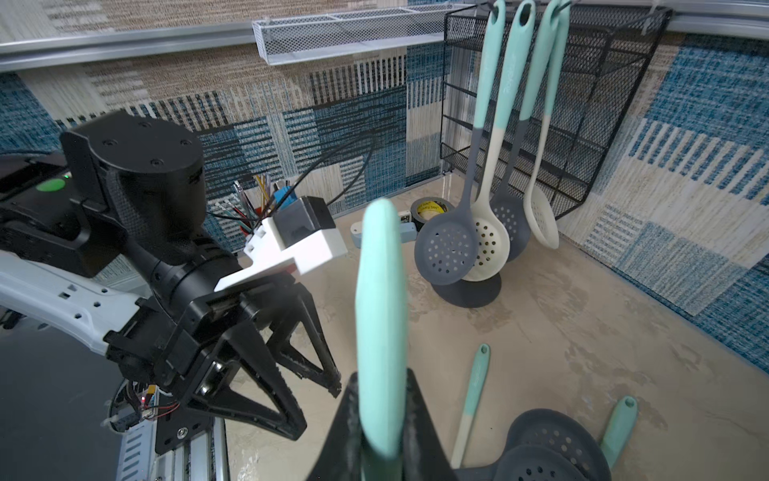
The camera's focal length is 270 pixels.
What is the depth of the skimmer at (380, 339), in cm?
6.9
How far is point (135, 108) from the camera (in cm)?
48.0
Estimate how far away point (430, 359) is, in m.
0.439
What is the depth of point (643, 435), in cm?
35.4
